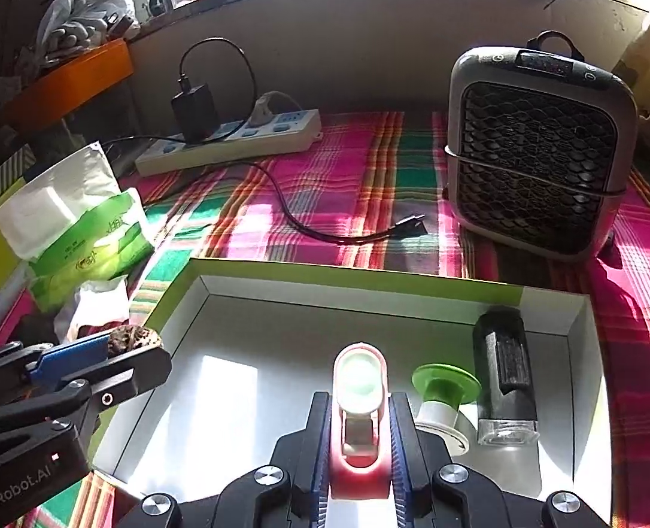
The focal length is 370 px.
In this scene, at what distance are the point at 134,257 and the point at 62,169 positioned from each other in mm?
114

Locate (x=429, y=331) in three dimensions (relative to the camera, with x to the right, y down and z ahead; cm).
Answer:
(5.7, 3.7, 19.4)

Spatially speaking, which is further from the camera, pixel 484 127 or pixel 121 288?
pixel 121 288

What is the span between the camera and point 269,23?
46.1 centimetres

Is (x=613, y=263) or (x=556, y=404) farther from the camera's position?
(x=613, y=263)

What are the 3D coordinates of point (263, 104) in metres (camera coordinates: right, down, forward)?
(-0.078, -0.199, 0.425)

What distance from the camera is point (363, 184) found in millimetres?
323

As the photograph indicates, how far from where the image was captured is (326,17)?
1.435 feet

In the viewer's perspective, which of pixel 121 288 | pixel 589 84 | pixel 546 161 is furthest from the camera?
pixel 121 288

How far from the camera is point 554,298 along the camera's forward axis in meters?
0.159

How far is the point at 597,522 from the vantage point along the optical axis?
0.045 meters

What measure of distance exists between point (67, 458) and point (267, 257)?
0.206 metres

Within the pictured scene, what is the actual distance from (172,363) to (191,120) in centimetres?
32.7

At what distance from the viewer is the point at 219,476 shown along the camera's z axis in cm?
15.5

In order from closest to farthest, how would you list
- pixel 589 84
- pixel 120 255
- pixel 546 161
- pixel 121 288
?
1. pixel 589 84
2. pixel 546 161
3. pixel 121 288
4. pixel 120 255

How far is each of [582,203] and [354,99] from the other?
40.8 centimetres

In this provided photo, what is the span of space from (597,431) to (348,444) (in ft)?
0.356

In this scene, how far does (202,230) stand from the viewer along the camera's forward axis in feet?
1.041

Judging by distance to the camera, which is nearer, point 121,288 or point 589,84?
point 589,84

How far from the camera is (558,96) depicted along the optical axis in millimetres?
150

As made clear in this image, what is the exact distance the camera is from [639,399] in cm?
13.5

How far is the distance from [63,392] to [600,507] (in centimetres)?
19.9

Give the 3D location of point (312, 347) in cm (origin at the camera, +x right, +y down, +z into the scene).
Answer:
(-0.7, 4.6, 20.2)
